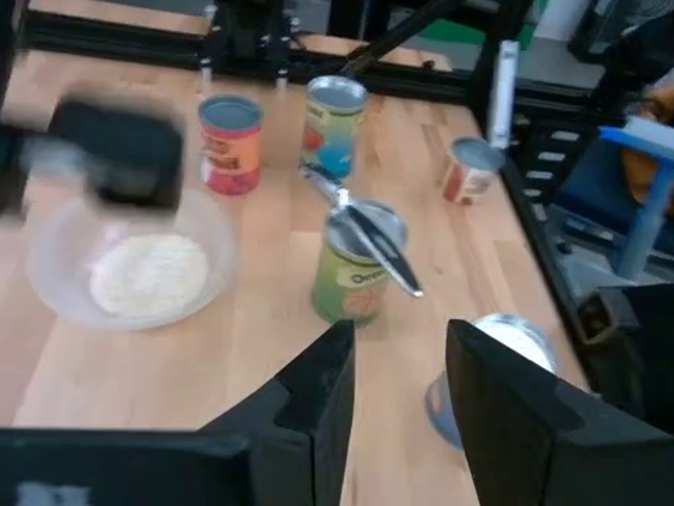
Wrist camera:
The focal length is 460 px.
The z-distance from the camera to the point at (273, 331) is 15.9 in.
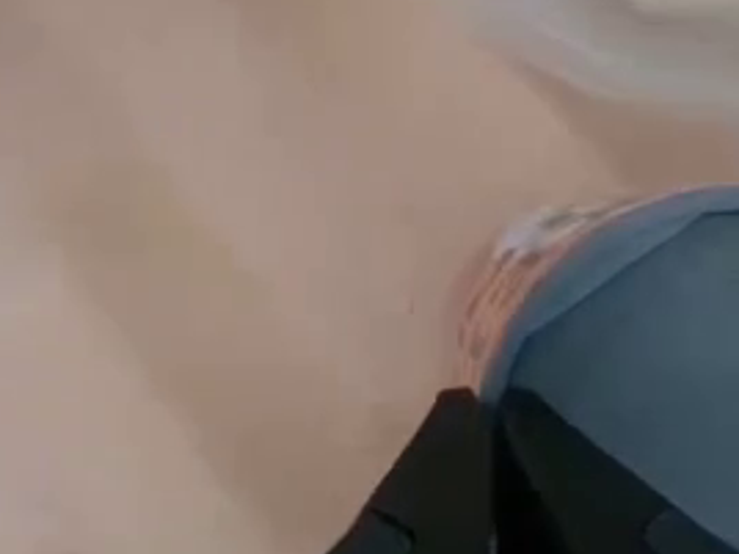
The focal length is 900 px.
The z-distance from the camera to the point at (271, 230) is 10.1 in.
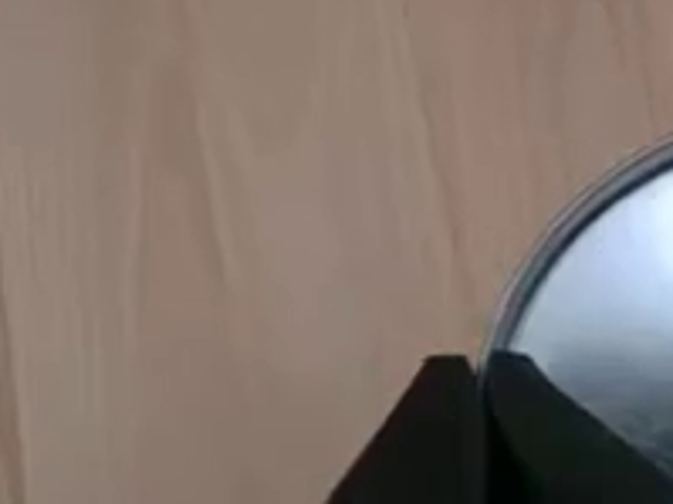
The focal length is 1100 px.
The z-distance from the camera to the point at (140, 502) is 8.3 in.
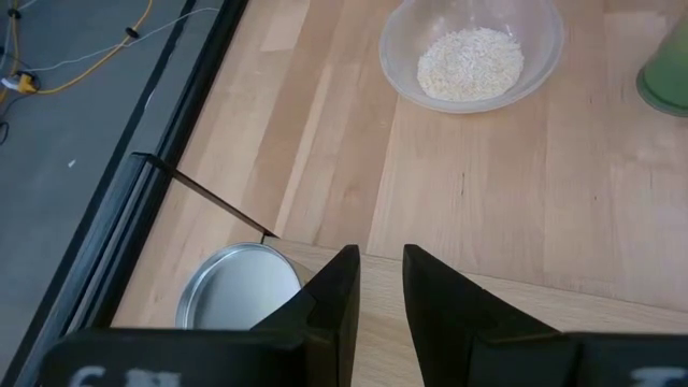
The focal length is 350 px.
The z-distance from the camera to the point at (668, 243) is 9.9 in.
